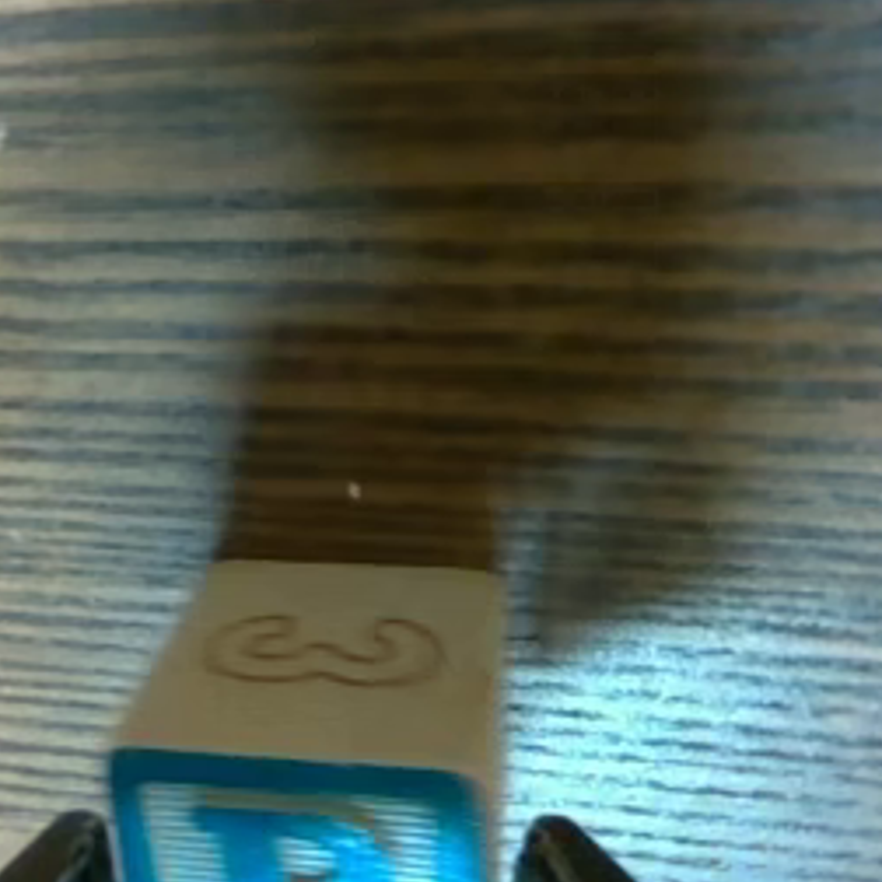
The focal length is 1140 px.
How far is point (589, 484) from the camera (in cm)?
10.3
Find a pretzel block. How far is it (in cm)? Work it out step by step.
Position in the image: (306, 743)
Opposite edges: (112, 799), (490, 809)
Span in the image = √((490 - 112)² + (809 - 799)²) = 378 px
Real span ≈ 3.0 cm
Depth = focal length · real span / span in the image = 1140 · 3.0 / 378 = 9.0 cm
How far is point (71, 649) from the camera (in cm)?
12.2
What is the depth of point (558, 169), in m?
0.093
